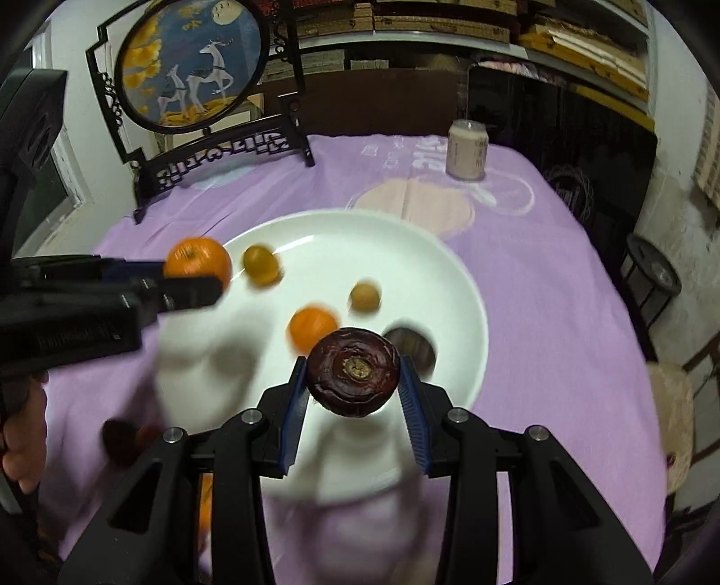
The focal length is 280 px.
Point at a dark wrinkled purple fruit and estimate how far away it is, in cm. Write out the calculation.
Pixel: (353, 366)
Edges: (307, 371), (399, 373)
Apparent span = √((399 − 307)² + (373 − 371)²) = 92 px
True span ≈ 3.7 cm
Distance = focal length × true span / apparent span = 280 × 3.7 / 92 = 11.3 cm
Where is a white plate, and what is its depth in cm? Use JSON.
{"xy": [218, 356], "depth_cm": 20.4}
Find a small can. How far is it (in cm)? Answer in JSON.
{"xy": [468, 139], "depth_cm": 33.7}
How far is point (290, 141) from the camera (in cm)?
48.6
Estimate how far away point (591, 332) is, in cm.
18.3
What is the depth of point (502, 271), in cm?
24.5
